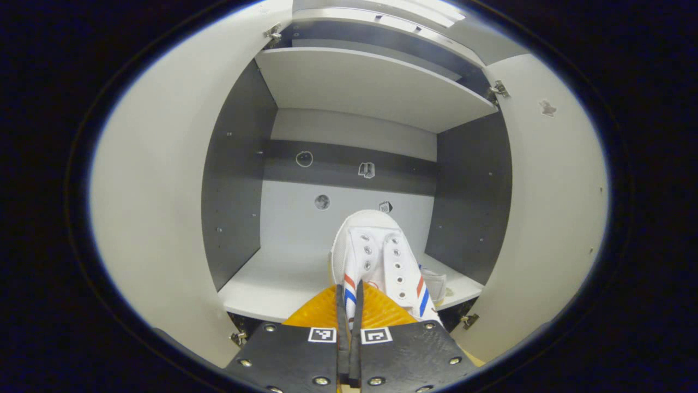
Depth to point (314, 235), please. Roughly is fine. Tell me briefly. Answer: Point (314, 235) lies at roughly 330 millimetres from the camera.
Find which of point (290, 176) and point (369, 306) lies farther from the camera. Tell me briefly. Answer: Looking at point (290, 176) and point (369, 306), the one further back is point (290, 176).
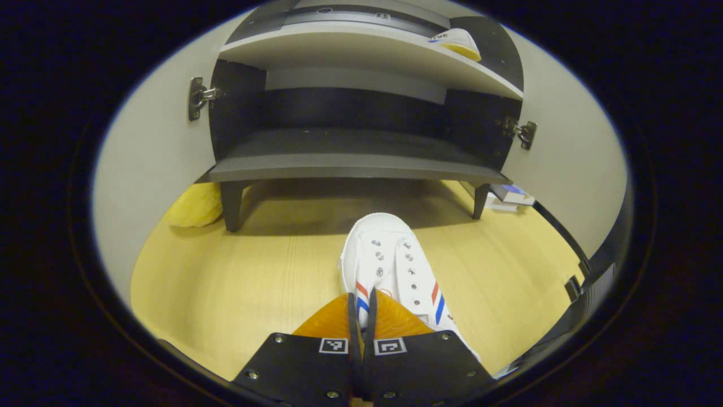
Depth to point (216, 219), please. Roughly is fine. Tell me briefly. Answer: Point (216, 219) lies at roughly 226 millimetres from the camera.
Find which of point (301, 264) and point (464, 250) lies farther from the camera. Tell me briefly. Answer: Looking at point (301, 264) and point (464, 250), the one further back is point (464, 250).
